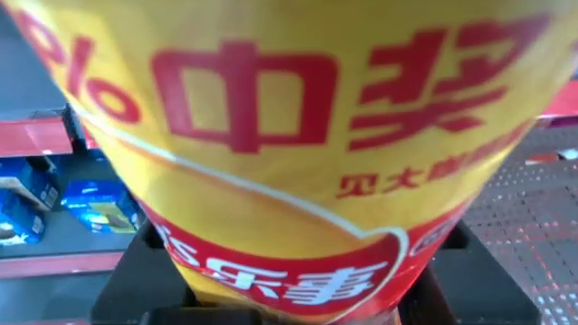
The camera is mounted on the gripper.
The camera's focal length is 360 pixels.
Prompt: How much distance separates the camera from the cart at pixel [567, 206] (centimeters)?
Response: 51.4

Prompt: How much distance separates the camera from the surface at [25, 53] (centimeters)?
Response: 40.5

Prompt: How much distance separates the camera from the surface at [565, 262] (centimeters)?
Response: 47.0

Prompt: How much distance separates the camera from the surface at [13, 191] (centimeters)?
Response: 64.7

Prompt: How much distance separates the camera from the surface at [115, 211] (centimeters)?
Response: 64.0

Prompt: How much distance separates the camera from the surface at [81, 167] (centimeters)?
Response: 73.4

